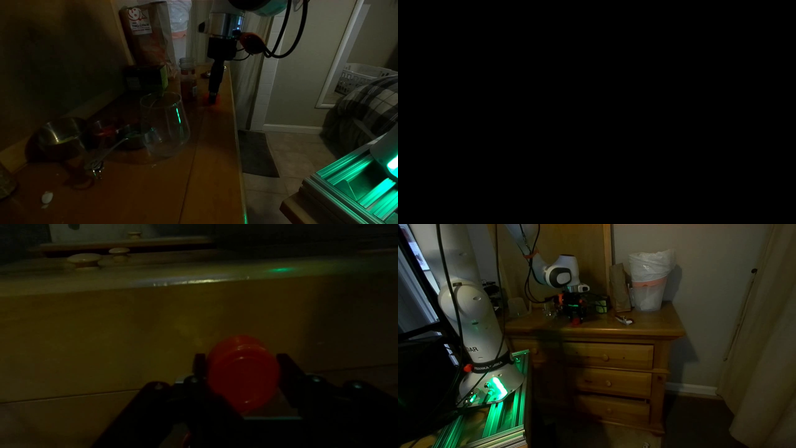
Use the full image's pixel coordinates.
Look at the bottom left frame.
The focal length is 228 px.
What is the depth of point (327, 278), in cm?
15.4
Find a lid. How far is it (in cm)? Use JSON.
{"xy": [244, 379], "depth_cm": 15.4}
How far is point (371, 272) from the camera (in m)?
0.15
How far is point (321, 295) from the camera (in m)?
0.16
